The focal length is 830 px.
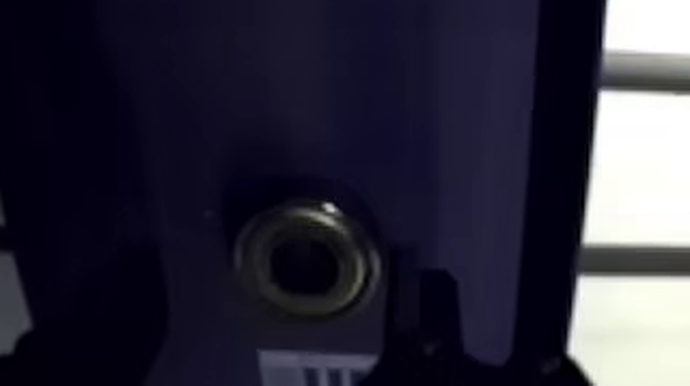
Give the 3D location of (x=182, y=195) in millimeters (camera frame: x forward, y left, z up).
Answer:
(194, 39, -1)

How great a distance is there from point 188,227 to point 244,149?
2.6 cm

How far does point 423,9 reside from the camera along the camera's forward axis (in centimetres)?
16.9

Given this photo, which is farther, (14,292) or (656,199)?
(14,292)

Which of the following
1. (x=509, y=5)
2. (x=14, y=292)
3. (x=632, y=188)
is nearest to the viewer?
(x=509, y=5)

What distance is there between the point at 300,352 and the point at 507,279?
0.057 meters

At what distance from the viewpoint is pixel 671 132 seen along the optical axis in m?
0.181

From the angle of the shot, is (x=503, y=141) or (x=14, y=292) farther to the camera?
(x=14, y=292)

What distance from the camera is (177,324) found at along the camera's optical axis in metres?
0.213

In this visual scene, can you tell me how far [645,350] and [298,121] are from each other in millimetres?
112

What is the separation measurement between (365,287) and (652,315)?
78mm

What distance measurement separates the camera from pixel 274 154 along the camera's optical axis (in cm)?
18.7

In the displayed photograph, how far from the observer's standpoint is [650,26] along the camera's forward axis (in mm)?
170

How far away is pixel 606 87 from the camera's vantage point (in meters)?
0.180

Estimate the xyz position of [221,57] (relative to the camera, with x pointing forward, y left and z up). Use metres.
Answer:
(0.178, 0.027, 0.030)

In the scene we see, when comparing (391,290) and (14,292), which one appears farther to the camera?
(14,292)

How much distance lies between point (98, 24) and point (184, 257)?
6.1 cm

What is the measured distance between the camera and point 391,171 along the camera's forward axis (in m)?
0.186

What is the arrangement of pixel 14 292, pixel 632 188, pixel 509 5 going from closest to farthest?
pixel 509 5, pixel 632 188, pixel 14 292

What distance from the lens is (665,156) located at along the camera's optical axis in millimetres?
184

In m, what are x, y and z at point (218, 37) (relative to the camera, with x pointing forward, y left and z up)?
(0.176, 0.028, 0.033)

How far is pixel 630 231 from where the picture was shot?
0.636ft

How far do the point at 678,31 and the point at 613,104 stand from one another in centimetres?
2.3
